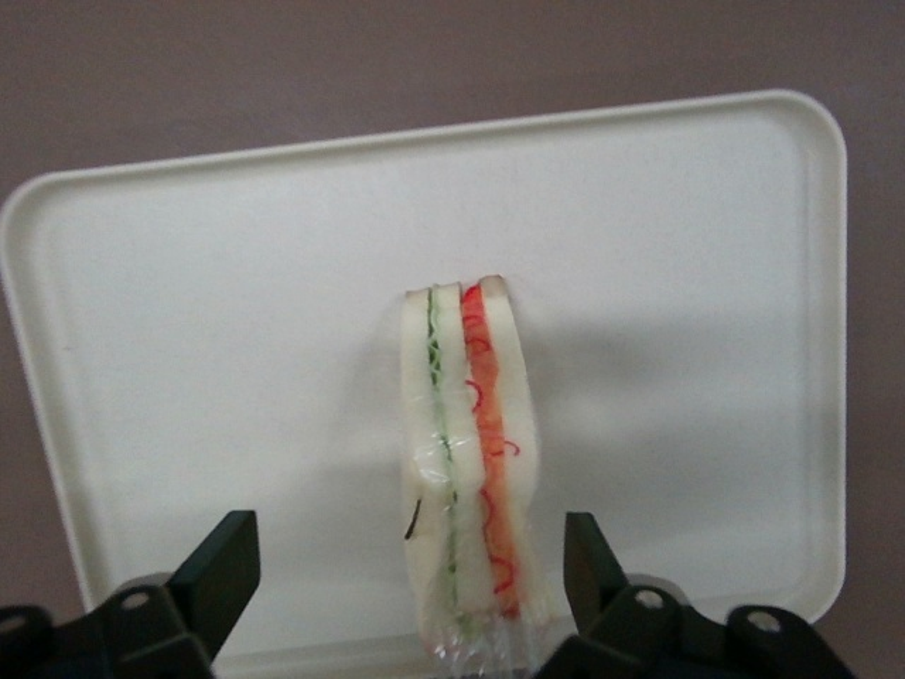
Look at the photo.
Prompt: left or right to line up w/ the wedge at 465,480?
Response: right

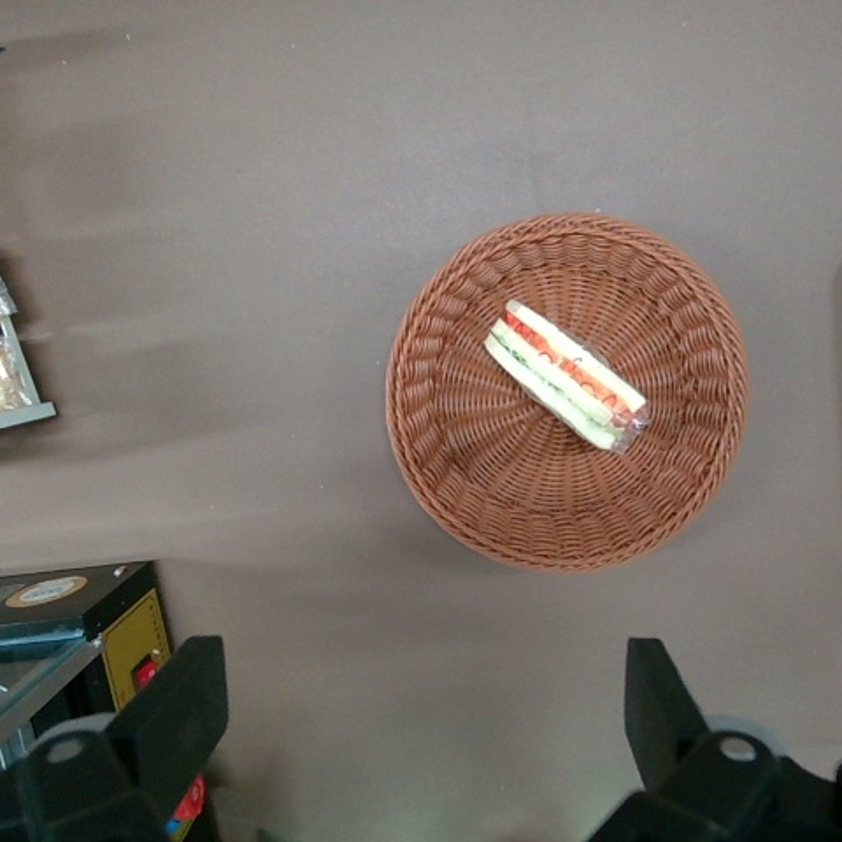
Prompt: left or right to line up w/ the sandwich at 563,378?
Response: right

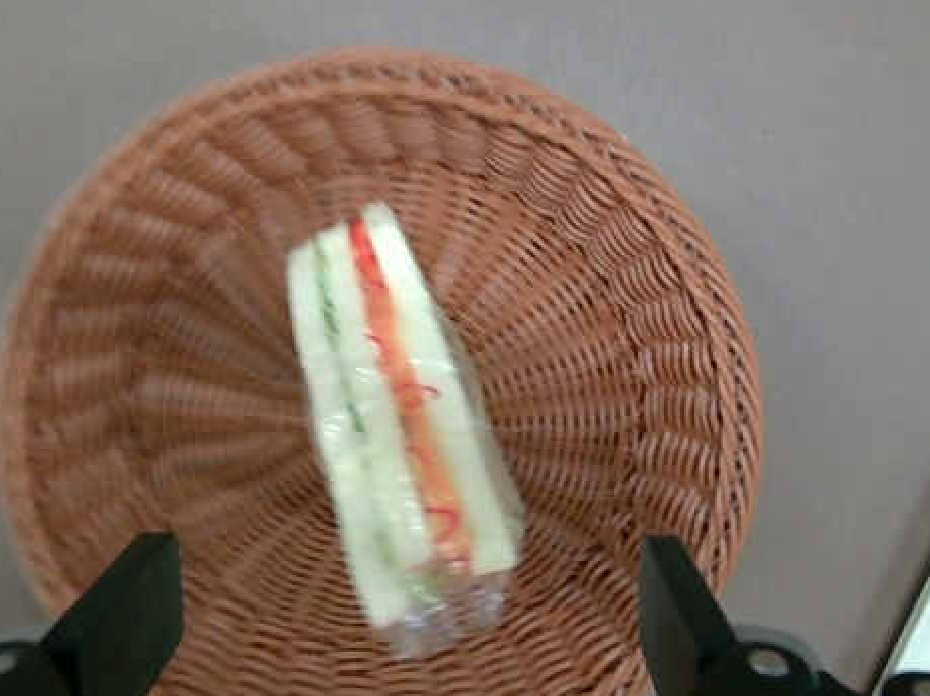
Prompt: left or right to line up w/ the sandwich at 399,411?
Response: left

